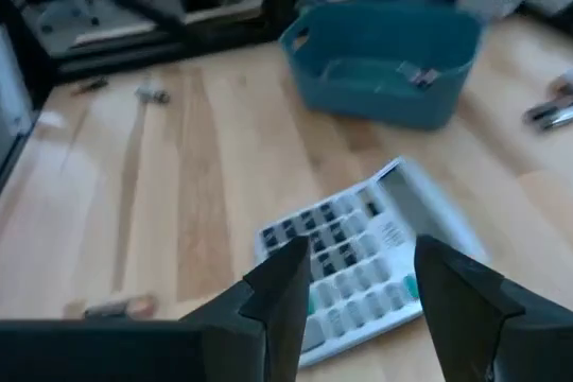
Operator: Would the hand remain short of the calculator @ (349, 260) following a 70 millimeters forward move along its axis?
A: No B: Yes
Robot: B: Yes
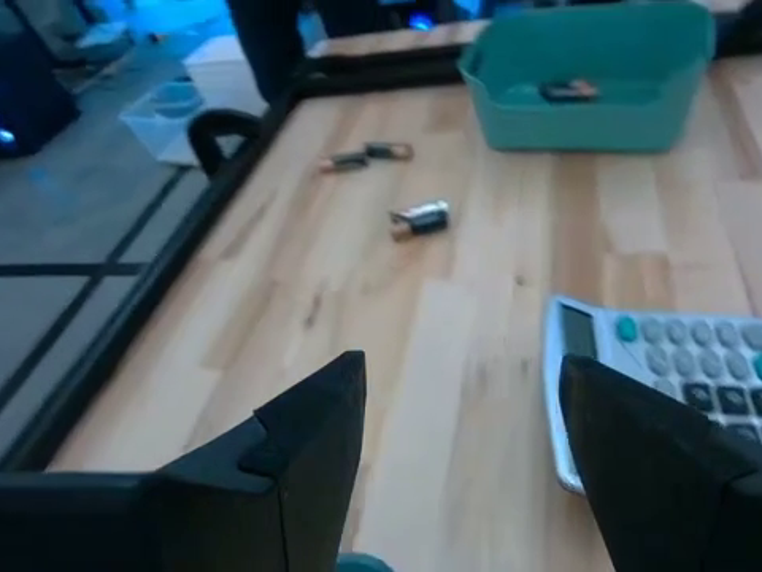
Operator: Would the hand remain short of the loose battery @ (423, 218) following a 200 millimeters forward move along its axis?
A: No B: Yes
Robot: B: Yes
